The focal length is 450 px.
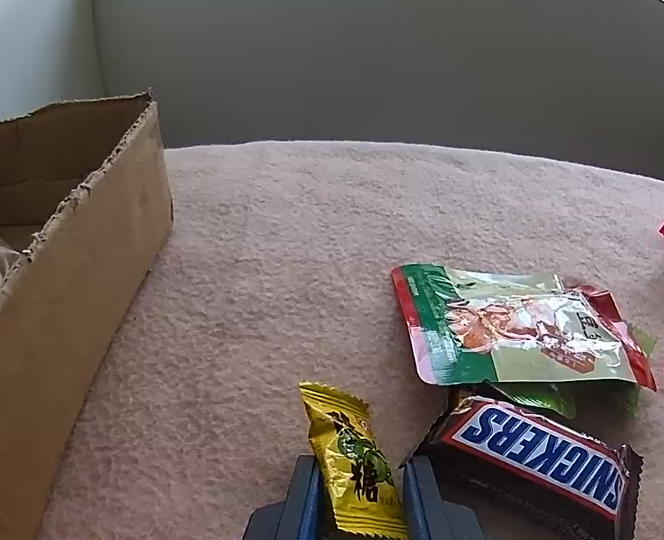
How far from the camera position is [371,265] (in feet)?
0.611

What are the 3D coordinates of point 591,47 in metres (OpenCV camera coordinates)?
(0.426, -0.405, 0.614)

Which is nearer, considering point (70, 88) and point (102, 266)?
point (102, 266)

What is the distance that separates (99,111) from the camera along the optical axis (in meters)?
0.172

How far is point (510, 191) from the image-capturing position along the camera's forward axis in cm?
24.4

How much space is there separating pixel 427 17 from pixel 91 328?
650mm

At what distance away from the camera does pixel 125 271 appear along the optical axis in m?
0.153

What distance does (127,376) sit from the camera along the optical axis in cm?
13.9

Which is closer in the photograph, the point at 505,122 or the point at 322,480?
the point at 322,480

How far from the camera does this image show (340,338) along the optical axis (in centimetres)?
15.7

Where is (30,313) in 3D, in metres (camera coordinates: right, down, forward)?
(-0.074, 0.007, 0.092)

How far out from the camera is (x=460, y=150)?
0.279m

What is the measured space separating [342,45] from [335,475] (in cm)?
64.8

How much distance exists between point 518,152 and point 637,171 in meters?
0.297

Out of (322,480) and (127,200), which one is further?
(127,200)

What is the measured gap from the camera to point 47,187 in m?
0.196
